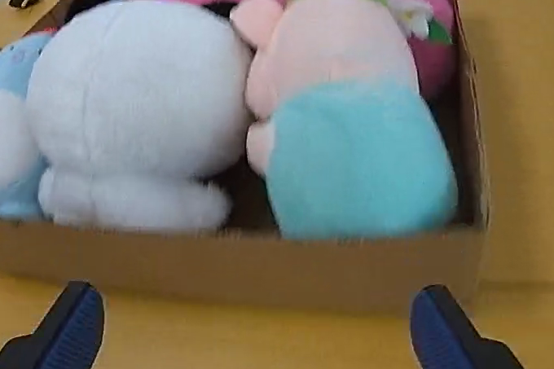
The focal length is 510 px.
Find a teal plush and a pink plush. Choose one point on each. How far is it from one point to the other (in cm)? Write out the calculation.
Teal plush: at (358, 155), depth ≈ 23.0 cm
Pink plush: at (323, 37), depth ≈ 26.0 cm
Gap in the image plane ≈ 6.3 cm
Depth gap = 26.0 - 23.0 = 3.0 cm
Total distance = √(gap in the image plane² + depth gap²) = √(6.3² + 3.0²) = 7.0 cm
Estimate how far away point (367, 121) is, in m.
0.232
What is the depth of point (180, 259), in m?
0.266
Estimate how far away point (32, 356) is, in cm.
8.2
